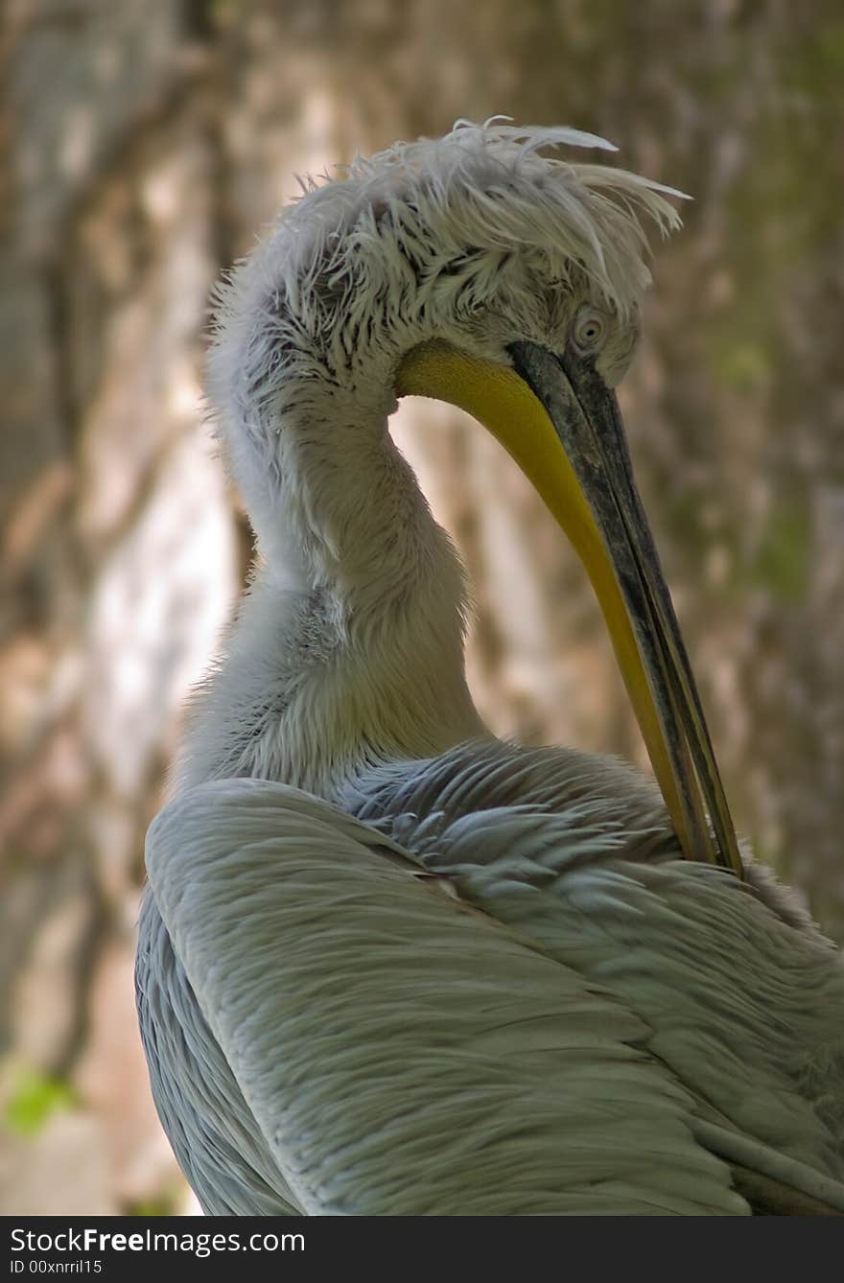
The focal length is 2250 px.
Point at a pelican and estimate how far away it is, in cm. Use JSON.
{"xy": [398, 819], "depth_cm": 138.8}
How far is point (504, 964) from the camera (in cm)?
129.5
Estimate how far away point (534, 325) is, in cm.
139.7
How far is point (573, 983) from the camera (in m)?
1.30
